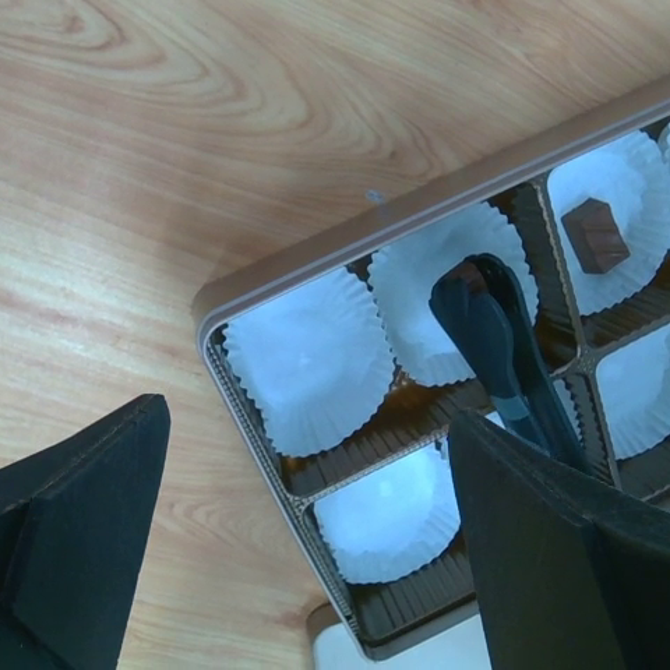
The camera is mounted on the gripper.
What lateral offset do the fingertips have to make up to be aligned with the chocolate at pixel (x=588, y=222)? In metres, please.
0.137 metres to the right, roughly.

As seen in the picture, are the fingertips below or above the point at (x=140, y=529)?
In the picture, the fingertips are above the point at (x=140, y=529).

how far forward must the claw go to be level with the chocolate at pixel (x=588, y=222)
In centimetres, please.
Around 15.9 centimetres to go.

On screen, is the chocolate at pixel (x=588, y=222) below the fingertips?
No.

